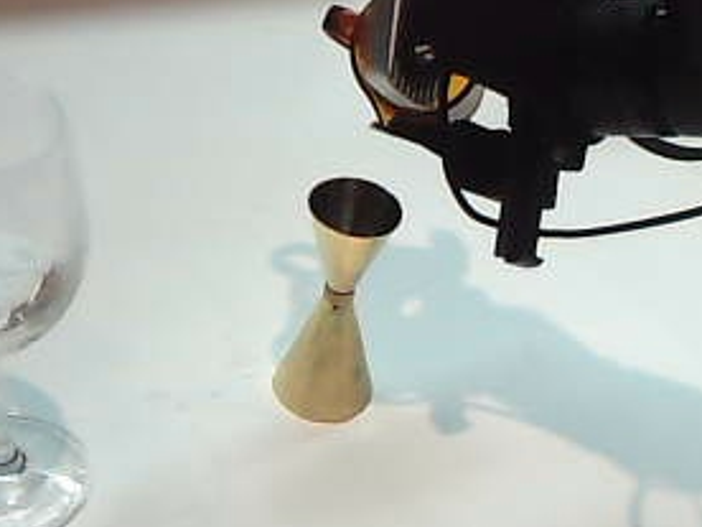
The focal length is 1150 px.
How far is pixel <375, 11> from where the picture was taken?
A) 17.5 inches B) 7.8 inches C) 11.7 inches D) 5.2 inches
A
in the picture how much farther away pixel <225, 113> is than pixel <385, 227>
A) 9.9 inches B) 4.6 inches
A
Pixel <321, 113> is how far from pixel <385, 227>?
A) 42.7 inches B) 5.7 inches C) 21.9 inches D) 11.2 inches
D
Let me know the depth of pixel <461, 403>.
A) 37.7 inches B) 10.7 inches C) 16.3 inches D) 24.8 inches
D
